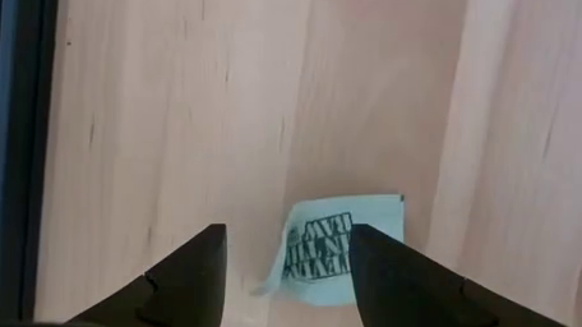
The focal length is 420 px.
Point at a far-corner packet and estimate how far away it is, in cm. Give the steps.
Position in the image: (335, 252)
Edge pixels: (330, 198), (330, 305)
Size in the image = 305 - 198 = 107 px
True size: about 3.4 cm
Distance = focal length * true size / size in the image = 420 * 3.4 / 107 = 13.3 cm
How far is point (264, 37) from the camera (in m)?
0.141
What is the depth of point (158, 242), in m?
0.155
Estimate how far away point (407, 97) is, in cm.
13.0
